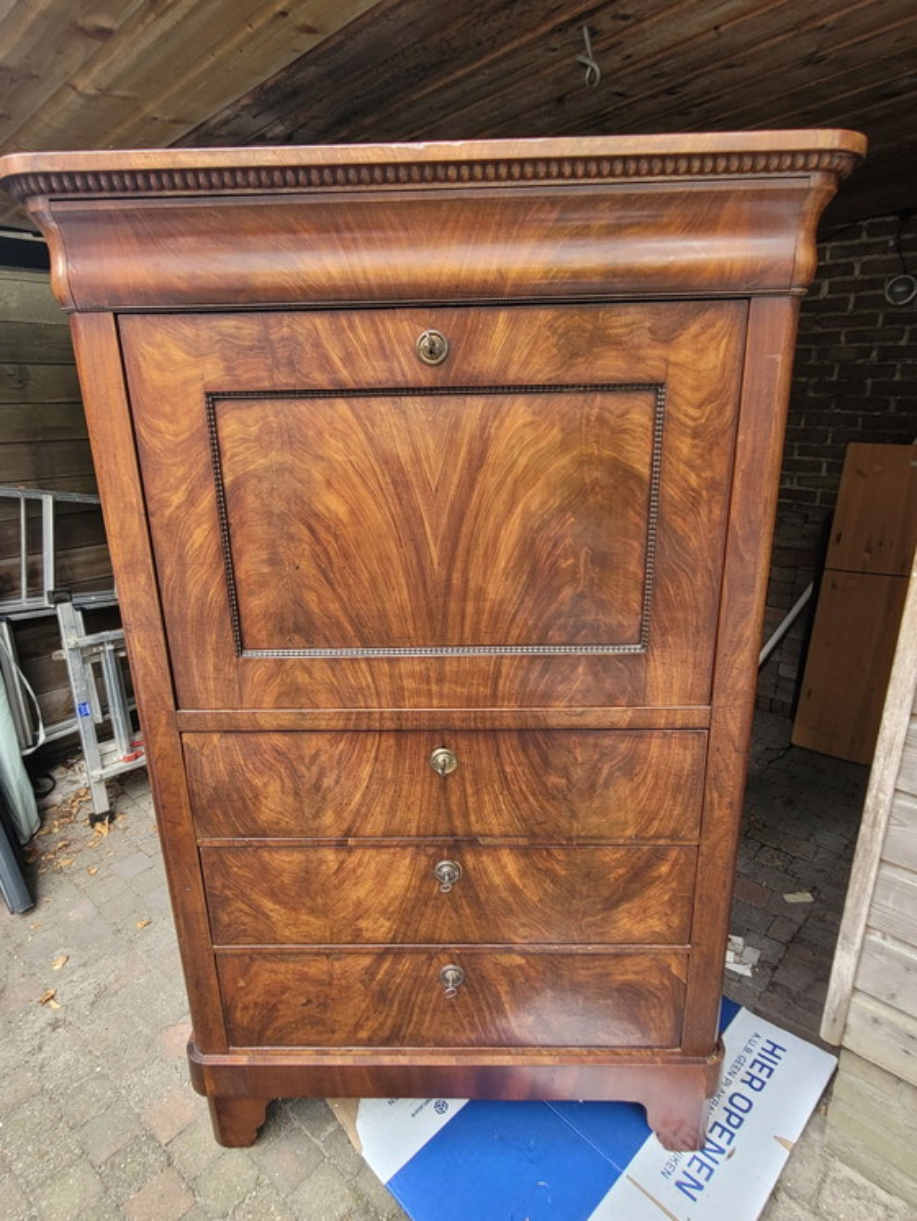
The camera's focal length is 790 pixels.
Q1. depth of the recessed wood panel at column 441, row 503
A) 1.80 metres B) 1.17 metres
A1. B) 1.17 metres

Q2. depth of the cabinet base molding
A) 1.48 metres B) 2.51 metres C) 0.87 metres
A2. A) 1.48 metres

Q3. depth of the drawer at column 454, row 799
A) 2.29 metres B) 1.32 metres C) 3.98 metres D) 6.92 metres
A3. B) 1.32 metres

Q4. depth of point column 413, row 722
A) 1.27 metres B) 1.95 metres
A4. A) 1.27 metres

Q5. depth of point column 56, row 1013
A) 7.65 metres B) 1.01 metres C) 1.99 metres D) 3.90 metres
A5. C) 1.99 metres

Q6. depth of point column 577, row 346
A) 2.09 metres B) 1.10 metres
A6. B) 1.10 metres

